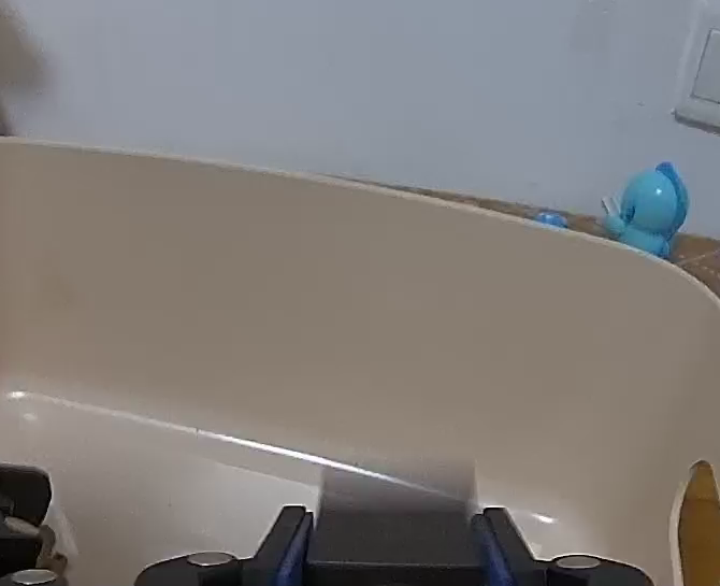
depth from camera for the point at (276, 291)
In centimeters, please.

29.4

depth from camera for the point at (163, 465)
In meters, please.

0.311

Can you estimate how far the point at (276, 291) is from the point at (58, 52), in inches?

15.2

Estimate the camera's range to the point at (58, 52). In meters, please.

0.566

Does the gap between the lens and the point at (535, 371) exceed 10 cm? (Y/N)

Y

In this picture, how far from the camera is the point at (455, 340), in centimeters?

28.6

